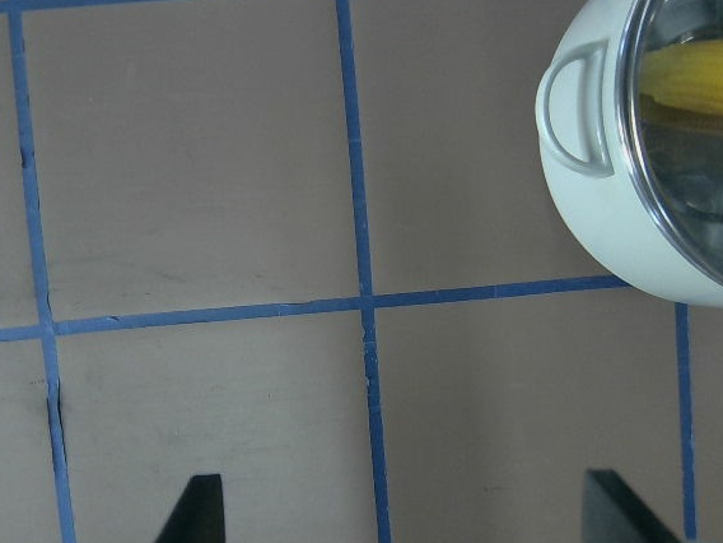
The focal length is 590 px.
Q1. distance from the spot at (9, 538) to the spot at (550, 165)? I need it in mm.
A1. 482 millimeters

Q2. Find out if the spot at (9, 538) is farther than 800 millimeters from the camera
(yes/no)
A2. no

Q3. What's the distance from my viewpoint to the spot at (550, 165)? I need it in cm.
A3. 39.5 centimeters

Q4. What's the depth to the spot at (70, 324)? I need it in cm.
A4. 43.6 centimeters

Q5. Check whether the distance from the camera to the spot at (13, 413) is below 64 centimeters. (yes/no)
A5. yes

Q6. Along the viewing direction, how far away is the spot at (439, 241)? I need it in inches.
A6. 17.4 inches

